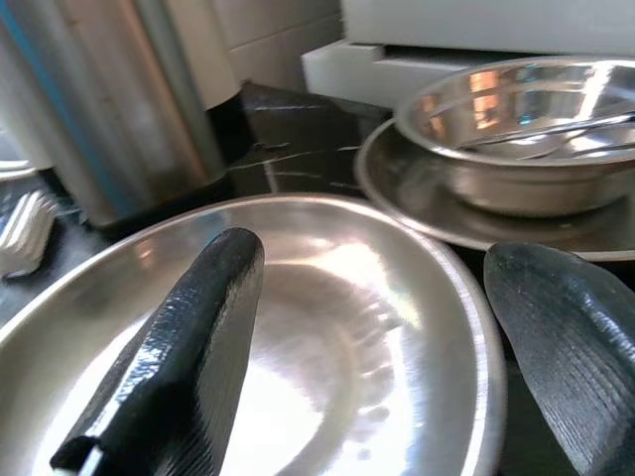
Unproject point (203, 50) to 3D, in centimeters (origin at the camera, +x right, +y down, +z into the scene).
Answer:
(-9.7, -15.5, 33.7)

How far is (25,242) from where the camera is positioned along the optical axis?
0.270 meters

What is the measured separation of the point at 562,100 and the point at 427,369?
183mm

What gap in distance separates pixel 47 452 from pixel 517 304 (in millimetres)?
171

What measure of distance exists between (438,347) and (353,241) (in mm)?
67

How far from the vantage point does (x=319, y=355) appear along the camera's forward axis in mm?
163

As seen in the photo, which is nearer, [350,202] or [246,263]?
[246,263]

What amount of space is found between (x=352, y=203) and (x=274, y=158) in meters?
0.164

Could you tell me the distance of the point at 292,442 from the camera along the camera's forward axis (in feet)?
0.449

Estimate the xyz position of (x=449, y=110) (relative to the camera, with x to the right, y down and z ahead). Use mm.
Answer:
(79, -73, 237)

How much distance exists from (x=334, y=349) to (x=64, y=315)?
129 millimetres

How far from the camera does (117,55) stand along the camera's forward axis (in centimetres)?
24.2

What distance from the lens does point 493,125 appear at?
0.238m

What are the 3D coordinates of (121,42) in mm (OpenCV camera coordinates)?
(-120, -116, 240)

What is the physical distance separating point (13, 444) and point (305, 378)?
0.363 feet

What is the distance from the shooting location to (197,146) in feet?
0.948

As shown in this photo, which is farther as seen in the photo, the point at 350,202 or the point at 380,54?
the point at 380,54

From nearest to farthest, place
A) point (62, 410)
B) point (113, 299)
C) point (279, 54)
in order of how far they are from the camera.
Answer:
point (62, 410), point (113, 299), point (279, 54)

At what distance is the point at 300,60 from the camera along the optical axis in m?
0.567

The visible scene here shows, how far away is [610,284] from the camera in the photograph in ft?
0.224

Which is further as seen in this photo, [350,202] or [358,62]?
[358,62]

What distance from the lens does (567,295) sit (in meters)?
0.070

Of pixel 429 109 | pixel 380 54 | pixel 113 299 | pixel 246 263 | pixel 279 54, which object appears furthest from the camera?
pixel 279 54
